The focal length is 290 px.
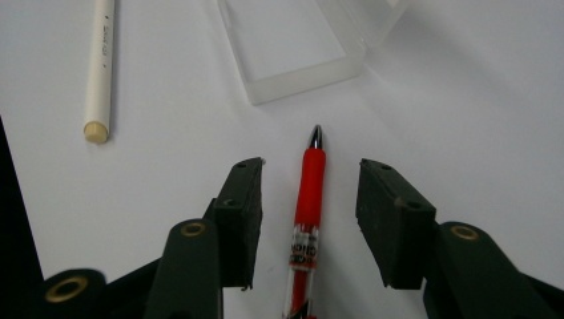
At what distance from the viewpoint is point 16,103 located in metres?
0.19

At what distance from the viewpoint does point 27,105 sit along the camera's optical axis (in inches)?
7.25

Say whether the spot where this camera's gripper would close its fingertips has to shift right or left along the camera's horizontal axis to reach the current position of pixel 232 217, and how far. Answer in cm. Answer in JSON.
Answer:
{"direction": "left", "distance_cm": 2.1}

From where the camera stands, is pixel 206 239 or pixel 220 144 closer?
pixel 206 239

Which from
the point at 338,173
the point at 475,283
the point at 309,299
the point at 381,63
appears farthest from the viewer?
the point at 381,63

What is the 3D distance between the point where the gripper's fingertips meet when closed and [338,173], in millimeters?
43

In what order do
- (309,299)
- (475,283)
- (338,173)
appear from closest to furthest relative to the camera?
(475,283), (309,299), (338,173)

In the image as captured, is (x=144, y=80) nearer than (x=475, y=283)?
No

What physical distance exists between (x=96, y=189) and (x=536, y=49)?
27.1cm

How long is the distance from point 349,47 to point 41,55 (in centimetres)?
21.5

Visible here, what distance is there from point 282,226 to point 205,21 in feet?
0.52

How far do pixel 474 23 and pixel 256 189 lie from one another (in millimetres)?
196

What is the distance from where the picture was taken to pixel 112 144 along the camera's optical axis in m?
0.17

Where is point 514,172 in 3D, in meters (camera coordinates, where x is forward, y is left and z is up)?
(0.144, -0.117, -0.006)

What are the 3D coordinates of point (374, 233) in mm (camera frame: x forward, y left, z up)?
(88, -29, -22)

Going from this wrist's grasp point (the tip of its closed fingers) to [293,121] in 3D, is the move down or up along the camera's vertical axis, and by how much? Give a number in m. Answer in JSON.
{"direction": "up", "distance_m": 0.030}

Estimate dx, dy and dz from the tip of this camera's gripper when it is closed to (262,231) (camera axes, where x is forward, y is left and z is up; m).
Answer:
(0.027, 0.018, -0.026)

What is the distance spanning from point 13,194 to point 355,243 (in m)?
0.18

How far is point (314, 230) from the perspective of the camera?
5.14 inches

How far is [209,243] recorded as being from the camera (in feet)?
0.21

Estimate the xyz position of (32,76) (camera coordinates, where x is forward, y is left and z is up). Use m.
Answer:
(0.195, 0.169, 0.057)

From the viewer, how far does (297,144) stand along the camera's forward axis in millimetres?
159

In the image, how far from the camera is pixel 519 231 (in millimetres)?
132

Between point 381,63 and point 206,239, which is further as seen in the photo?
point 381,63

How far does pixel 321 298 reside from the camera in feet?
0.41

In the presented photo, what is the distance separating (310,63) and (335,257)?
0.12 metres

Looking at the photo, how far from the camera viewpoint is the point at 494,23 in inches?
7.40
